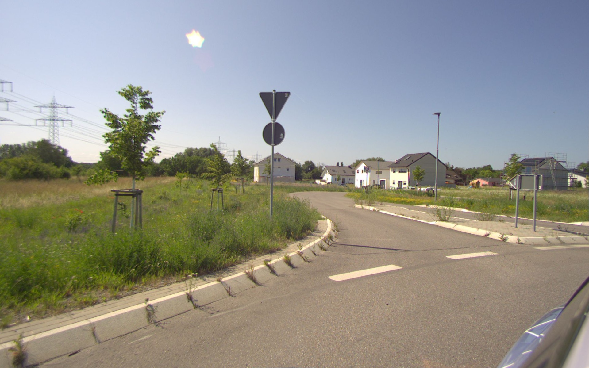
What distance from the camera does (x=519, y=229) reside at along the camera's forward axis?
9.12m

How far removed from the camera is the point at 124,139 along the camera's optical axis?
720 cm

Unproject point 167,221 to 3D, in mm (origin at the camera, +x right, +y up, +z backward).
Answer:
(-6192, -1978, -15267)

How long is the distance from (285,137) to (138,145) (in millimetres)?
3687

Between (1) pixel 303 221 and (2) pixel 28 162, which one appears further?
(2) pixel 28 162

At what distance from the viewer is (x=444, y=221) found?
11118 mm

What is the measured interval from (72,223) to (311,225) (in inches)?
385

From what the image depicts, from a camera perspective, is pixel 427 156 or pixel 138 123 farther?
pixel 427 156

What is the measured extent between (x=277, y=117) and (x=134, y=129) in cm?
356

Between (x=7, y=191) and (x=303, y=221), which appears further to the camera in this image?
(x=7, y=191)

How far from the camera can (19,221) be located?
11149 millimetres

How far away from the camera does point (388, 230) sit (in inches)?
362

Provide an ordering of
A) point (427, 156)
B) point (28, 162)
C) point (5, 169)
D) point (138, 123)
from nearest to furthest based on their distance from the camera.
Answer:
1. point (138, 123)
2. point (5, 169)
3. point (28, 162)
4. point (427, 156)

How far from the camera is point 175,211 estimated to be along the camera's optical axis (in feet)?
62.8

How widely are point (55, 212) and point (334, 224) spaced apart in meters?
13.1

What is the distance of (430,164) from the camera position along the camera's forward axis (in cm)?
7107

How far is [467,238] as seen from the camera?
8361 millimetres

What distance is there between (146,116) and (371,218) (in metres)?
8.72

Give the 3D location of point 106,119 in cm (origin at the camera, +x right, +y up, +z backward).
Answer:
(-470, 152, -780)

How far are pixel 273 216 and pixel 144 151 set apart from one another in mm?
3910

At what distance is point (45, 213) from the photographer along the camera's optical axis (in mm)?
12660

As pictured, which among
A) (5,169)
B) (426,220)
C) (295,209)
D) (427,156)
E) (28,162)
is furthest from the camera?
(427,156)

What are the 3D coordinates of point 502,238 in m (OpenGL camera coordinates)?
(5.85, -1.54, -8.40)
